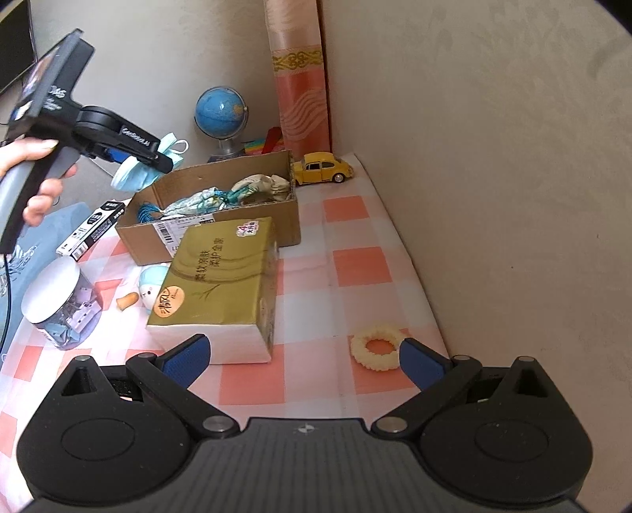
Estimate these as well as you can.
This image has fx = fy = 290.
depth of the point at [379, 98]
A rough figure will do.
~34 centimeters
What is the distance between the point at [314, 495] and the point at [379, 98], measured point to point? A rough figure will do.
~41 centimeters
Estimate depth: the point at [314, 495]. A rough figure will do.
~4 centimeters
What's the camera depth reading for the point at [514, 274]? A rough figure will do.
~14 centimeters
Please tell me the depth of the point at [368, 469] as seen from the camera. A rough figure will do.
~4 centimeters
